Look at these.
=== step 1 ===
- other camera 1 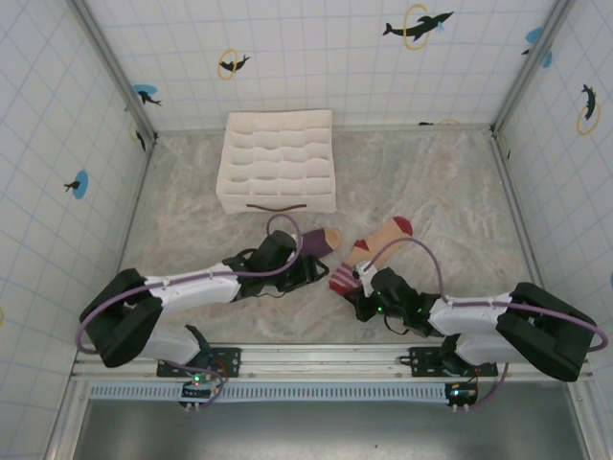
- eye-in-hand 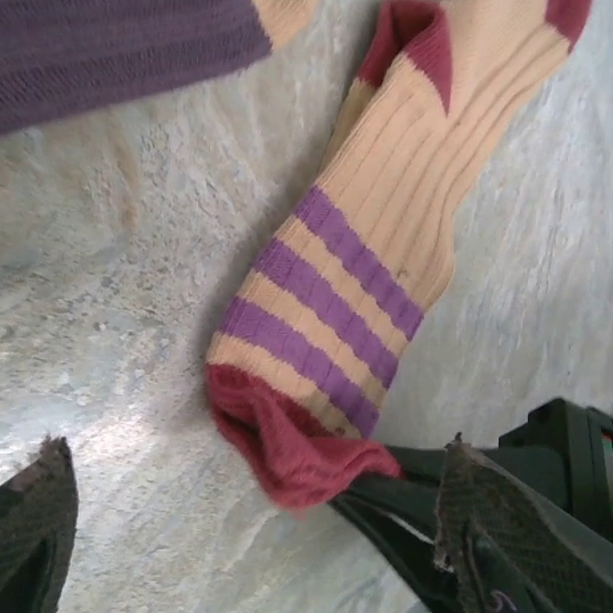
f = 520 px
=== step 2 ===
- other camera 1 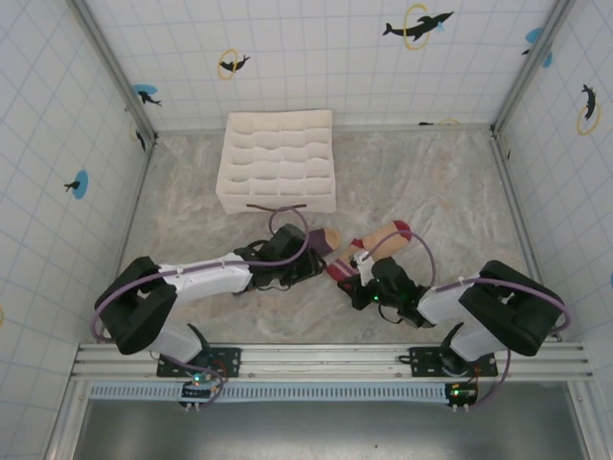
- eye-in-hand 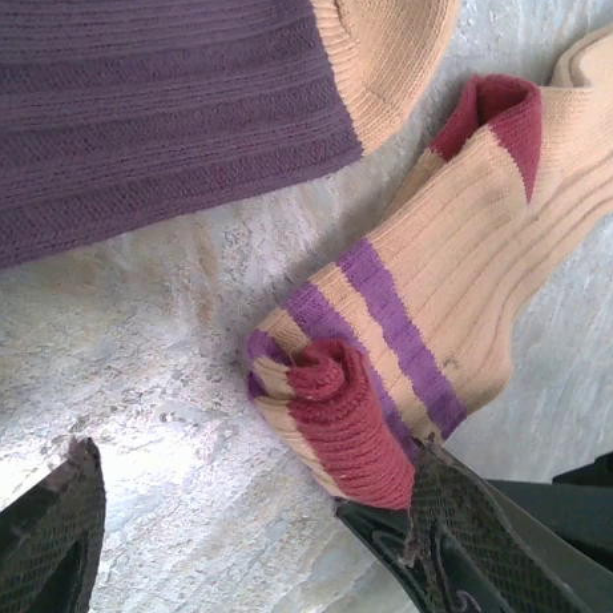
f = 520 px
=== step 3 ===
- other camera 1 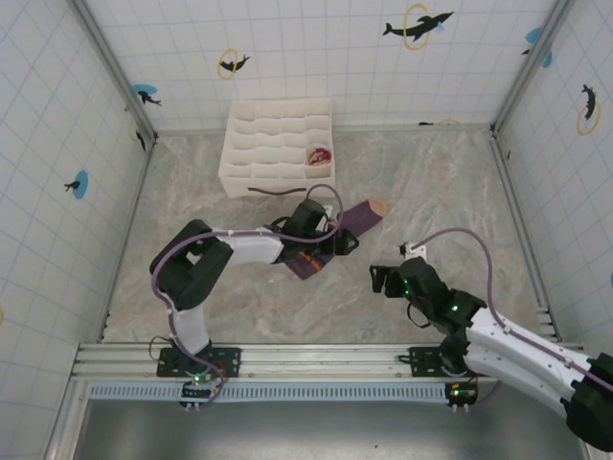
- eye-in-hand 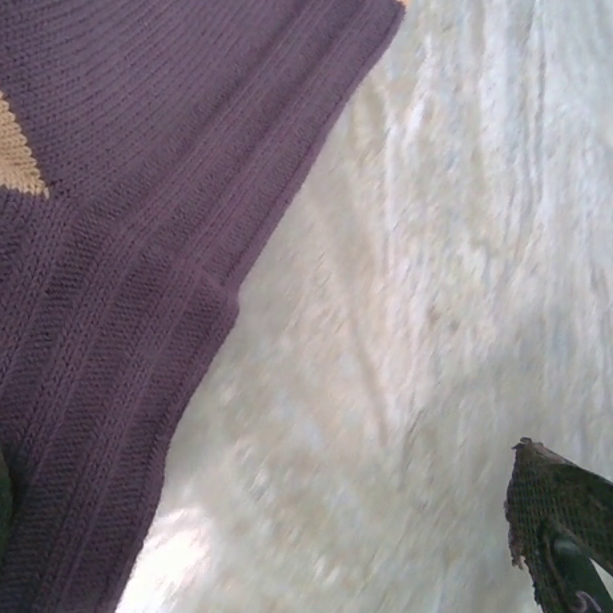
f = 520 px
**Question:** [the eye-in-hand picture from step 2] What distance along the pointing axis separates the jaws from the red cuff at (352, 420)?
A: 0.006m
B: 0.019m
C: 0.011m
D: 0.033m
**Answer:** D

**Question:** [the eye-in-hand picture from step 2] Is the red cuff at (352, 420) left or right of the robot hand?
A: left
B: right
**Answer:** B

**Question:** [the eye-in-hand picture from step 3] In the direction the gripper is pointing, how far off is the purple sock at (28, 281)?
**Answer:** 0.016m

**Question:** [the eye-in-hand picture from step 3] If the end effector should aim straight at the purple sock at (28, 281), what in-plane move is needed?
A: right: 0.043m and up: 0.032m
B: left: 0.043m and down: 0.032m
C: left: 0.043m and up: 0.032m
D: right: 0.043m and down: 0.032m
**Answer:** C

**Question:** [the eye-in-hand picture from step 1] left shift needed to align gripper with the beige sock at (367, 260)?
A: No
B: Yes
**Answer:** A

